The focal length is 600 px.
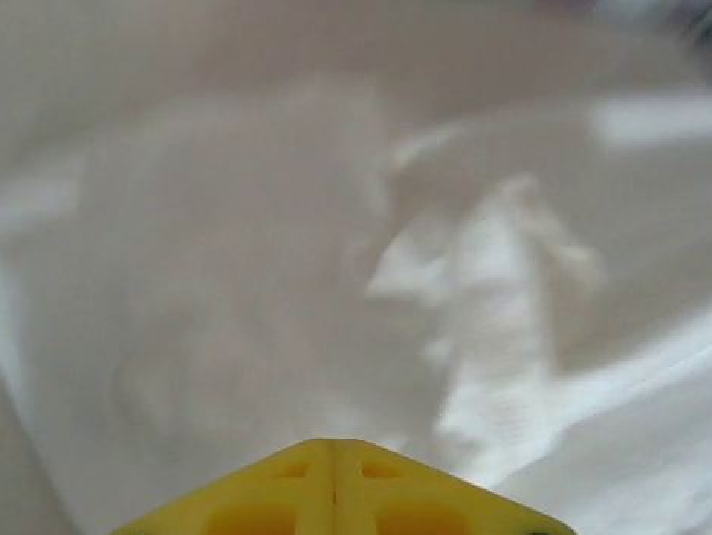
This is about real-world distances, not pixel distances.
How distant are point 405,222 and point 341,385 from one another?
13.0cm

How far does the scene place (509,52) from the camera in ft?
1.880

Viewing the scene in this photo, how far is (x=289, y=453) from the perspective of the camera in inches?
3.37

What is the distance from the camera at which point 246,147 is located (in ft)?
1.332

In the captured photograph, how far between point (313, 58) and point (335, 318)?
0.737 feet

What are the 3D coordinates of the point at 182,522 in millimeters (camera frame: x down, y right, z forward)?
(29, -20, 67)

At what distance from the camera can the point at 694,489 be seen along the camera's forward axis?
38.9 centimetres

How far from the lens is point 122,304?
32.4cm

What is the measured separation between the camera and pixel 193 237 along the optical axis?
14.11 inches

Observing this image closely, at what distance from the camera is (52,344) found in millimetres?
301

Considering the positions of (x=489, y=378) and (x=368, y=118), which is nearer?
(x=489, y=378)

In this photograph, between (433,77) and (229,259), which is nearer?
(229,259)

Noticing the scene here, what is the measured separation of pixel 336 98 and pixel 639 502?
34.1 cm

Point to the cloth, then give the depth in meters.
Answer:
[231,277], 0.355 meters

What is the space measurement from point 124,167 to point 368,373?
196 mm

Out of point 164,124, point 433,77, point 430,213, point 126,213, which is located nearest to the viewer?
point 126,213

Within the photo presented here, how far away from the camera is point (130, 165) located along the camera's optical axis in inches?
14.43

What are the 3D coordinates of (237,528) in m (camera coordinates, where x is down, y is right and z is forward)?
(0.032, -0.014, 0.073)
